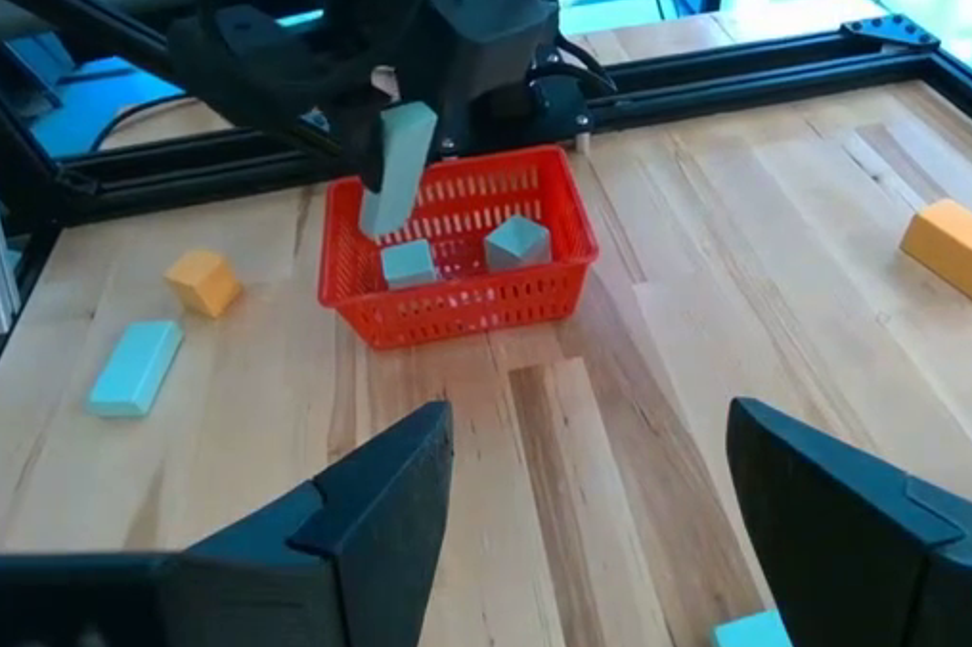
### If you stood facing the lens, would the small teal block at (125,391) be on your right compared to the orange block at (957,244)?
Yes

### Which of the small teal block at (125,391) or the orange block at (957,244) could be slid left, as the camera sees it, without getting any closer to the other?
The small teal block

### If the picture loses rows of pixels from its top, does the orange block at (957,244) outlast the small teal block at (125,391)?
No

